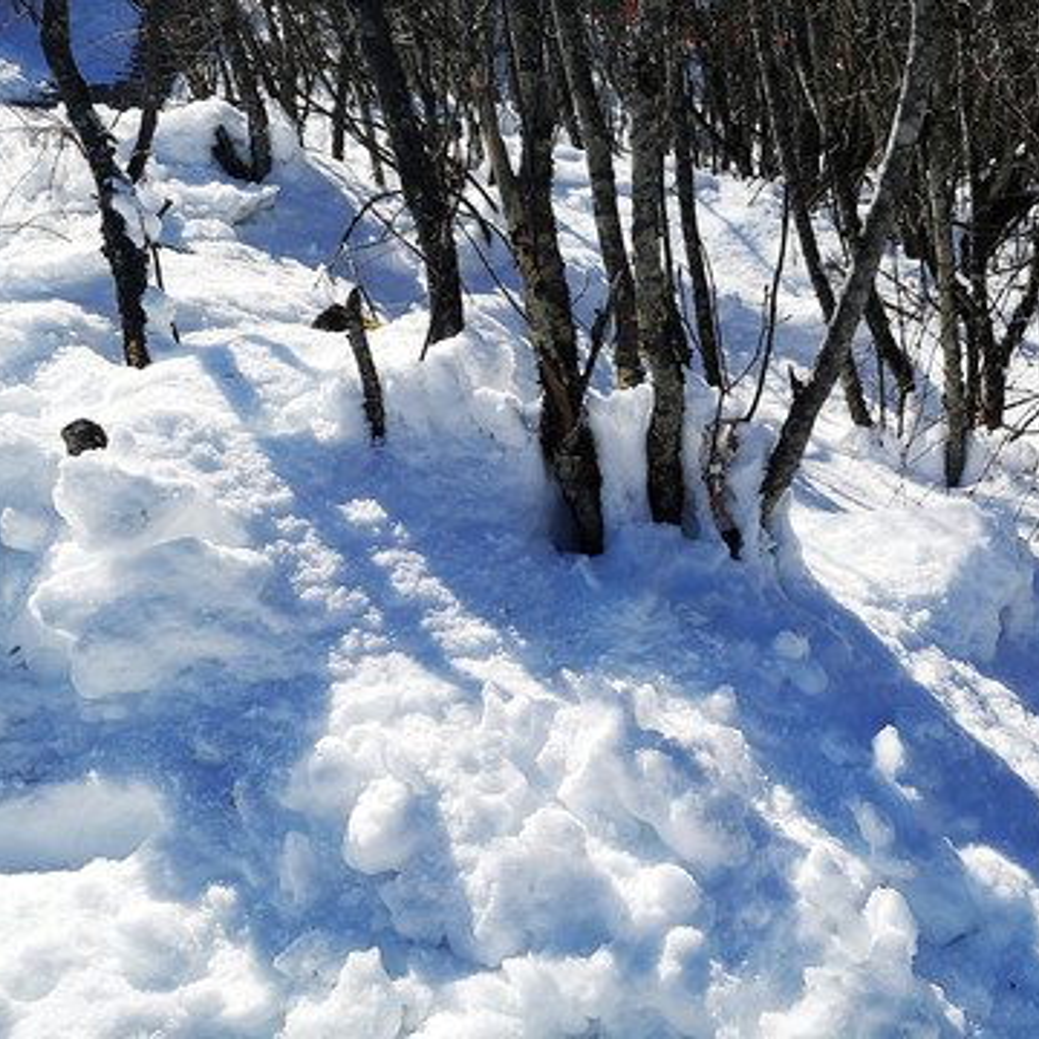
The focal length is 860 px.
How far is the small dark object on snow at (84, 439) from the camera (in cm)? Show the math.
Opposite edges: (60, 436), (107, 437)
Actual span: about 13.5 cm
Apparent span = sqrt((107 - 60)^2 + (437 - 436)^2) = 47 px
Depth = focal length * actual span / apparent span = 860 * 13.5 / 47 = 247.0 cm
